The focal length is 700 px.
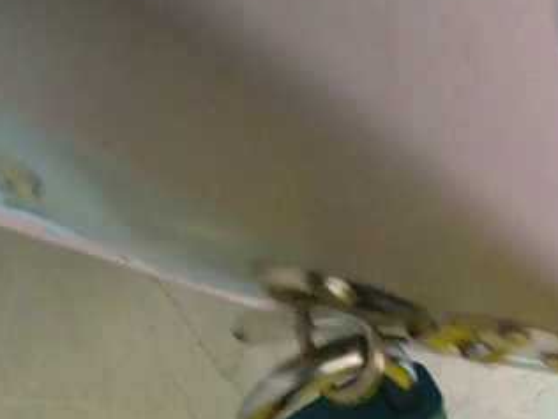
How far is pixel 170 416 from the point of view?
0.445 ft

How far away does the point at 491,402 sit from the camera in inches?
9.71

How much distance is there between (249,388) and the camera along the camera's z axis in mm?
150

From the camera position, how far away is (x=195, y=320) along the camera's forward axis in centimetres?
13.6

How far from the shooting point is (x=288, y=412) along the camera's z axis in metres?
0.086

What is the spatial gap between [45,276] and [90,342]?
0.015m

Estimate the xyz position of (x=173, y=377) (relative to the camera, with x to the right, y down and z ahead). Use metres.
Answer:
(-0.019, 0.032, 0.134)

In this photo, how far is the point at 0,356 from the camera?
0.110 m

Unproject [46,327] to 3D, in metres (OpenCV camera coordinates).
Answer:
(-0.036, 0.018, 0.114)

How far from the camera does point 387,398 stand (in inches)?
3.51

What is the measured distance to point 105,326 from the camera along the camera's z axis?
0.400ft

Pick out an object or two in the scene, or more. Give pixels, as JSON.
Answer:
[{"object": "pastel cartoon-printed box", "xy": [352, 6]}]
